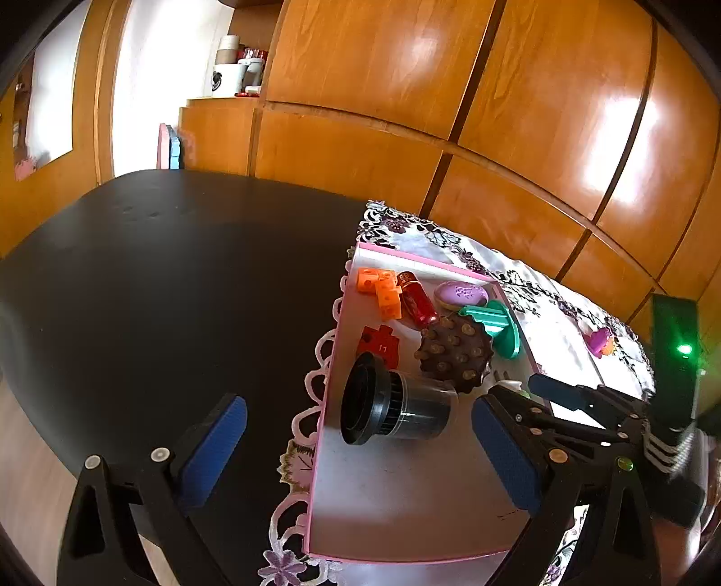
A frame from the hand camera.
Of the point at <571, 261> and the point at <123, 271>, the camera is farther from the point at <571, 261>.
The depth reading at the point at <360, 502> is 13.9 cm.
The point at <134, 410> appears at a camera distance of 14.3 cm.
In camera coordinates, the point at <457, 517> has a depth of 13.9 cm.
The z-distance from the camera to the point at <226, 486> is 13.1 cm.
